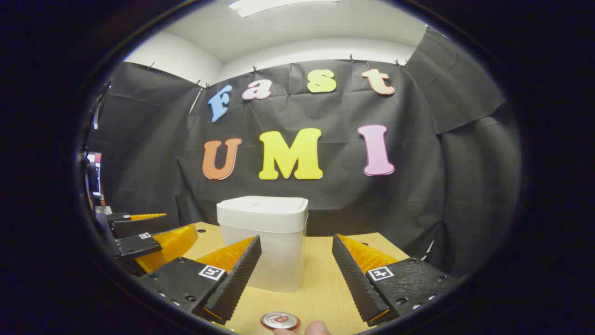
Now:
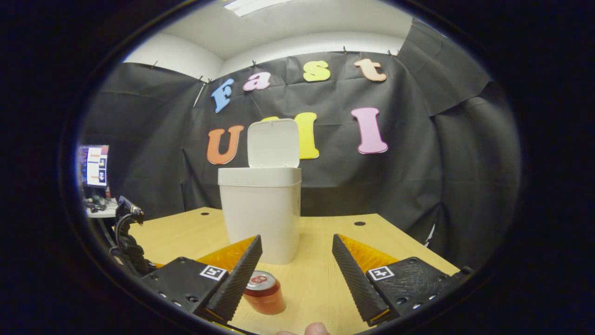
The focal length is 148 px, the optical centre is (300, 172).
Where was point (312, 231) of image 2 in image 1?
[316, 255]
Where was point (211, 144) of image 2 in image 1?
[207, 157]
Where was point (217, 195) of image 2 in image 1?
[213, 212]
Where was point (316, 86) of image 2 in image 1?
[321, 98]
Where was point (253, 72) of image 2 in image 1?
[253, 79]
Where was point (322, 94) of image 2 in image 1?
[326, 108]
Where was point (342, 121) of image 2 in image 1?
[347, 139]
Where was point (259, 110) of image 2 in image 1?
[259, 122]
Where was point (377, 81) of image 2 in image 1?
[385, 95]
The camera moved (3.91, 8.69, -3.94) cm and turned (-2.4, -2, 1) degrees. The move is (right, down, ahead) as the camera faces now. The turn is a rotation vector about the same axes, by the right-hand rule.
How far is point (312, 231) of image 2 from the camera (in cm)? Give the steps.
Match in image 1: (316, 255)
Lens distortion: too large to triangulate
Depth by eye: about 57.5 cm
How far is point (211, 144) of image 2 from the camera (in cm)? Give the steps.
Match in image 1: (207, 157)
Lens distortion: too large to triangulate
Depth by eye: about 94.0 cm
